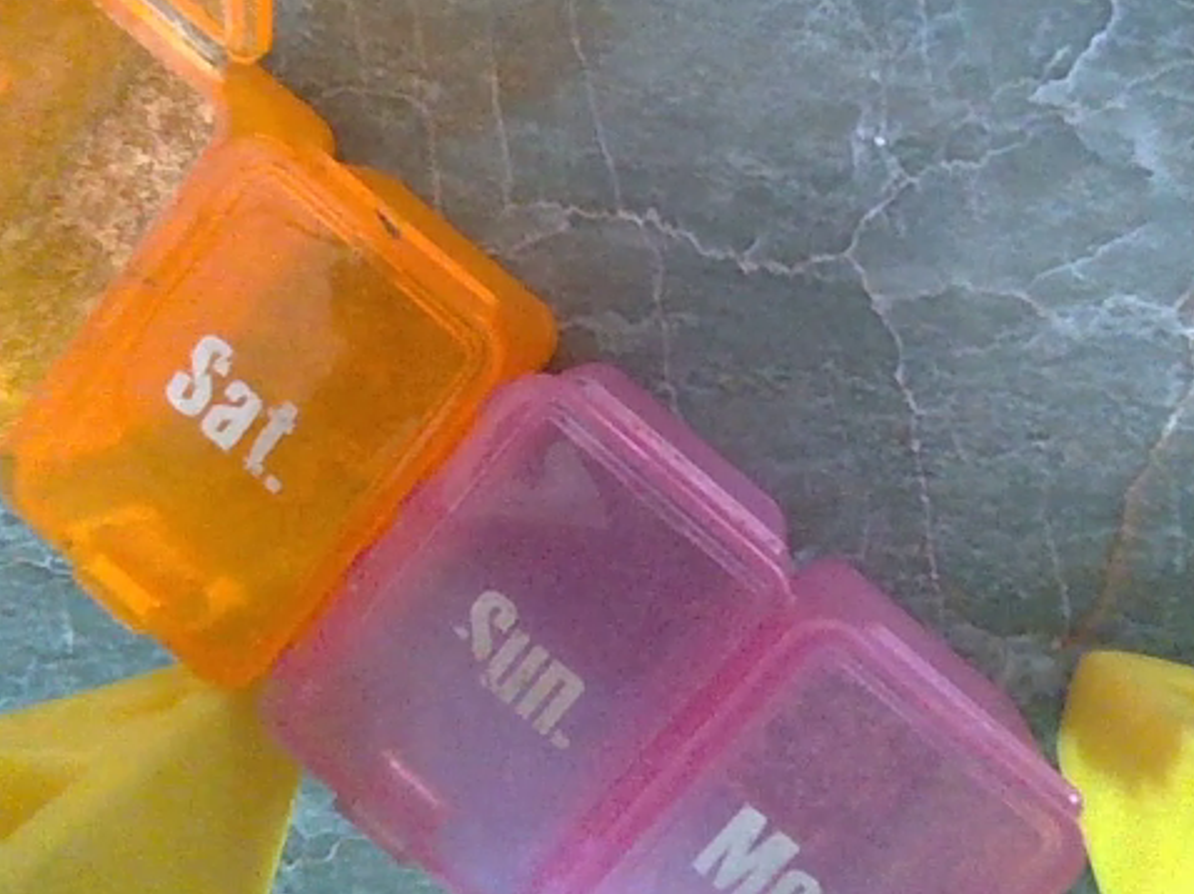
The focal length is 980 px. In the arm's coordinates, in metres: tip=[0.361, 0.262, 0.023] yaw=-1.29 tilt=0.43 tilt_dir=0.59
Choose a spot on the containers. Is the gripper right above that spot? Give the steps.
Containers: at (323, 428)
Spot straight below the gripper: (685, 698)
Gap right in the picture: about -0.026 m
Gap up in the picture: about 0.028 m
Picture right, in the arm's axes = (cos(yaw), sin(yaw)) = (cos(-1.29), sin(-1.29)) = (0.277, -0.961)
Picture up, in the arm's axes = (-sin(yaw), cos(yaw)) = (0.961, 0.277)
Move = gap right * picture right + gap up * picture up = -0.026 * (0.277, -0.961) + 0.028 * (0.961, 0.277) = (0.020, 0.033) m
New position = tip + move = (0.361, 0.262) + (0.020, 0.033) = (0.381, 0.295) m
Distance to move = sqrt(0.020^2 + 0.033^2) = 0.039 m
Lined up (within 0.02 m)? 0.039 >= 0.02, so no
